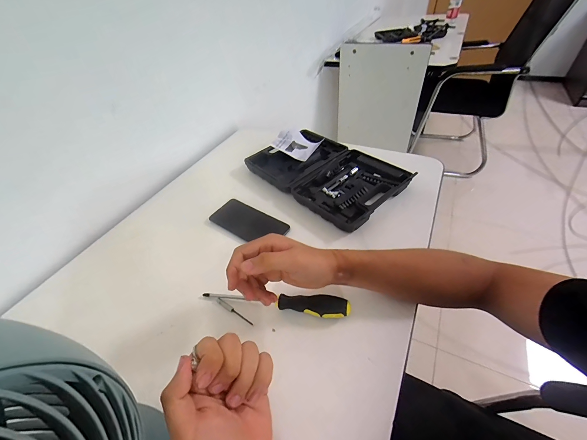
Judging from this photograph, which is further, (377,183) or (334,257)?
(377,183)

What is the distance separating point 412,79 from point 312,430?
4.214 ft

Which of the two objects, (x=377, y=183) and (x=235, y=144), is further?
(x=235, y=144)

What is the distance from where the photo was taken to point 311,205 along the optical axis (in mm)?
544

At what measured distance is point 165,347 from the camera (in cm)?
37.1

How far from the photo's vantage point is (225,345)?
0.25 meters

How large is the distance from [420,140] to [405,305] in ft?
6.71

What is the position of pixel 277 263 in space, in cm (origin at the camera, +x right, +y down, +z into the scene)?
(-1.8, 4.9, 29.9)

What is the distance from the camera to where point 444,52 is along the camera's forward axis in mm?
1198

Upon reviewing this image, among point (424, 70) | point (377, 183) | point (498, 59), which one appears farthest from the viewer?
point (498, 59)

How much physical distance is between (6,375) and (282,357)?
0.30 m

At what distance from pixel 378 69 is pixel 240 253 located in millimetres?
1189

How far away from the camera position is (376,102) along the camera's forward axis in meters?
1.28

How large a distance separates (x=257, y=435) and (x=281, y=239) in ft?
0.65

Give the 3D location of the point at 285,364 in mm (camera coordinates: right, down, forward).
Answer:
(-10, 190, 349)

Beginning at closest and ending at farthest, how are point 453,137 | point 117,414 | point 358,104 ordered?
1. point 117,414
2. point 358,104
3. point 453,137

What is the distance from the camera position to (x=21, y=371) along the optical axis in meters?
0.11

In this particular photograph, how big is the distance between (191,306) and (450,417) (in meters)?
0.51

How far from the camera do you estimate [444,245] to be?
134.2 centimetres

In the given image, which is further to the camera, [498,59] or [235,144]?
[498,59]

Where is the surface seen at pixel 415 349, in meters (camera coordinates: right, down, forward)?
(0.485, 0.514, 1.058)

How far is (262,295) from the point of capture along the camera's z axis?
335 millimetres

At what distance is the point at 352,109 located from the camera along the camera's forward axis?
52.98 inches
